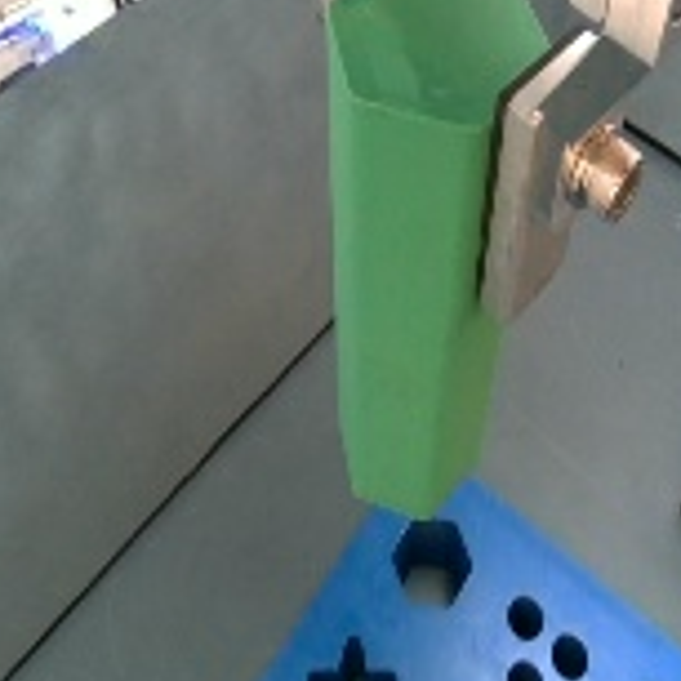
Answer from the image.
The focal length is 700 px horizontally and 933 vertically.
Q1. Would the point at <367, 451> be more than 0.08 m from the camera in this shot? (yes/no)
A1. yes

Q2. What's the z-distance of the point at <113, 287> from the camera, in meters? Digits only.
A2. 0.444

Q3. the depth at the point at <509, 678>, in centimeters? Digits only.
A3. 35.7

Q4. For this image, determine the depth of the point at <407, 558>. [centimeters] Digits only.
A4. 41.1

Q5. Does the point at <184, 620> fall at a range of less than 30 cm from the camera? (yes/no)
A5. no

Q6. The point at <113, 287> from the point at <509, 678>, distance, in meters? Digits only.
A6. 0.291

